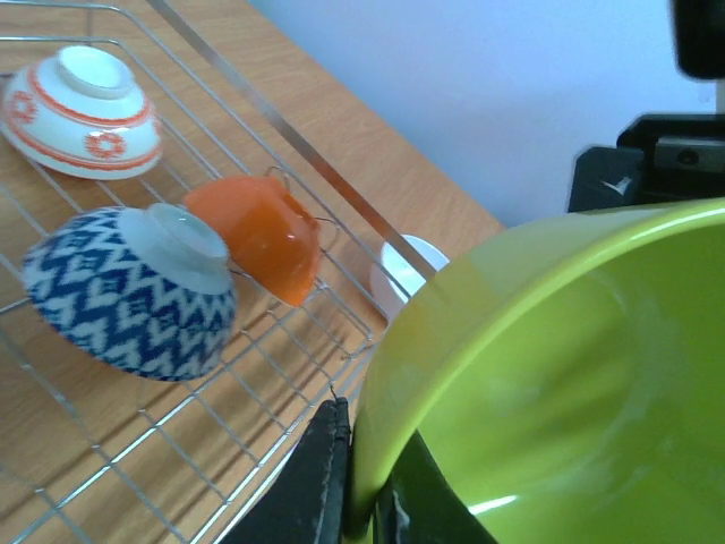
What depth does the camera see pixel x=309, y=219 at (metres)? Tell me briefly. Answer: Looking through the camera, pixel x=309, y=219 is about 0.326m away.
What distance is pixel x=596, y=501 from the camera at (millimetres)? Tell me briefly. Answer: The camera sees pixel x=596, y=501 at a depth of 134mm.
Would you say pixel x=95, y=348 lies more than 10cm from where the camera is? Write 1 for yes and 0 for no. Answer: 1
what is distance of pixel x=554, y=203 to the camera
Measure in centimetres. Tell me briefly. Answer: Seen from the camera, pixel x=554, y=203 lies at a depth of 76.3cm.
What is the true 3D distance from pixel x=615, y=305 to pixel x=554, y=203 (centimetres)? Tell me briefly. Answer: As the crow flies, pixel x=615, y=305 to pixel x=554, y=203 is 71.0cm.
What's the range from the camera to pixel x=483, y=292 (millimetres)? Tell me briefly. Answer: From the viewpoint of this photo, pixel x=483, y=292 is 70mm away.
